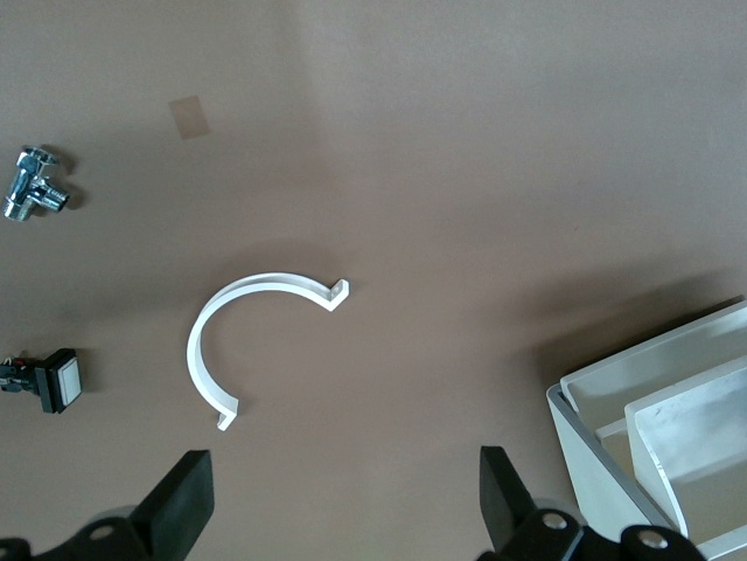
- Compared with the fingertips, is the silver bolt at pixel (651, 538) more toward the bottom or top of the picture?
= bottom
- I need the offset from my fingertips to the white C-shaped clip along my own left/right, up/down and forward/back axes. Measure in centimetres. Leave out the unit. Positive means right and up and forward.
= (-6.1, 4.0, 25.1)
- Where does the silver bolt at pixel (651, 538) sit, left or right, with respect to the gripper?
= right
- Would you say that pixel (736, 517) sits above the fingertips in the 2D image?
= no
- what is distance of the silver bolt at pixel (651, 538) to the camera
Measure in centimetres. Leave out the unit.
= 9.4
